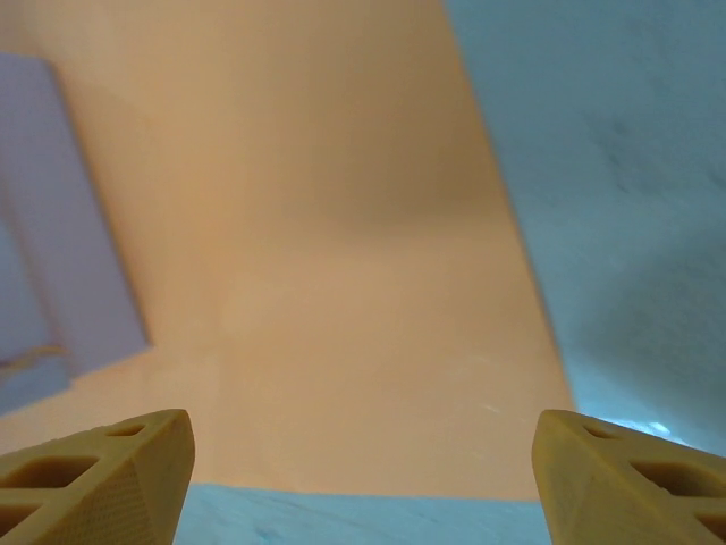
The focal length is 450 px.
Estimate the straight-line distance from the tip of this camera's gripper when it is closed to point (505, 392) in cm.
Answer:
4.8

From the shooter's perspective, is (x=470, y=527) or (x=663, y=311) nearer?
(x=663, y=311)

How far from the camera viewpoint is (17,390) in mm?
167

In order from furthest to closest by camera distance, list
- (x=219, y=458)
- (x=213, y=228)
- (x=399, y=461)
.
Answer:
1. (x=219, y=458)
2. (x=213, y=228)
3. (x=399, y=461)

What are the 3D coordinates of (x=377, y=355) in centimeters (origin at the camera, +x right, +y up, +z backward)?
(0.5, -2.7, -14.3)

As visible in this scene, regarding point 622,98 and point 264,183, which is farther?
point 264,183

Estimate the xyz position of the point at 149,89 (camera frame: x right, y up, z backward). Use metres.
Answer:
(-0.084, 0.072, -0.176)

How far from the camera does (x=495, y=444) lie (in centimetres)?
12.7

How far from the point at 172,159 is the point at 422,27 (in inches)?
4.43

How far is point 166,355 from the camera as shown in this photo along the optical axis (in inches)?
8.31

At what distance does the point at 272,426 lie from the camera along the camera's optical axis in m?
0.179

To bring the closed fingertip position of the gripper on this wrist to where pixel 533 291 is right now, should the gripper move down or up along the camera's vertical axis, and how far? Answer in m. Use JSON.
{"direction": "up", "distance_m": 0.029}

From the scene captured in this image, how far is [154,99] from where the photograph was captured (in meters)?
0.176

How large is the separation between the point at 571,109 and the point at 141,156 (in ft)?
0.546

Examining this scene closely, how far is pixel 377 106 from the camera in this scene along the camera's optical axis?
0.124 meters

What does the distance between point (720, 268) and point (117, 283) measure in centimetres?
22.1

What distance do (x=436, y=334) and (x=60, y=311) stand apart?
0.157 metres

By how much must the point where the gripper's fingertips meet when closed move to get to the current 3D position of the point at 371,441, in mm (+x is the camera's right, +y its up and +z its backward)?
(3, -24, -58)

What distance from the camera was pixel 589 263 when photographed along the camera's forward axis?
0.339 feet

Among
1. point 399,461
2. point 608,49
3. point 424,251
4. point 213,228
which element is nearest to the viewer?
point 608,49

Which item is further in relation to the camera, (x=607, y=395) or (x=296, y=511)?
(x=296, y=511)

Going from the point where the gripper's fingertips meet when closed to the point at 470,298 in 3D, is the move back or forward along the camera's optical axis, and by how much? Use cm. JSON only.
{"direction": "forward", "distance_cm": 2.7}

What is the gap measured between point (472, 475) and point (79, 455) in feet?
0.343

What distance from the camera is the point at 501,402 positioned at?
0.123 m

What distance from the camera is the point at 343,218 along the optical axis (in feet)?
0.455

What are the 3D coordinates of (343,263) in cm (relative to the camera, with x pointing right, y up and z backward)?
(-0.5, 0.2, -14.2)

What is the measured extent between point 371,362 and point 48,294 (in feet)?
0.458
